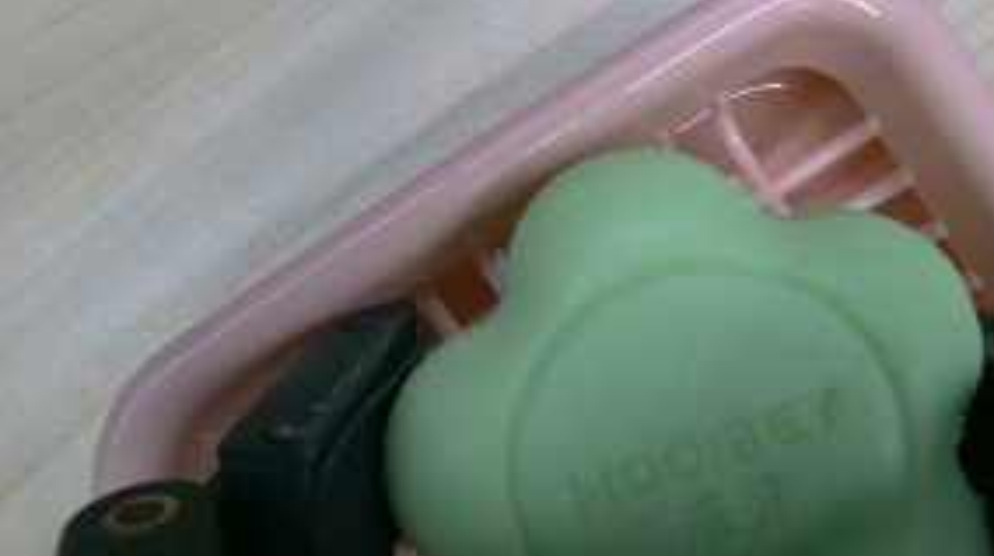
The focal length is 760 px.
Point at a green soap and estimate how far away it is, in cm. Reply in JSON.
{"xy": [673, 470], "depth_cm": 6.9}
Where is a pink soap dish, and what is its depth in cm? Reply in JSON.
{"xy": [806, 82], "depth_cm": 11.5}
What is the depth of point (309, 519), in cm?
6.6
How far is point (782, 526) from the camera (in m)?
0.070
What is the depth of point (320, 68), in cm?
12.3
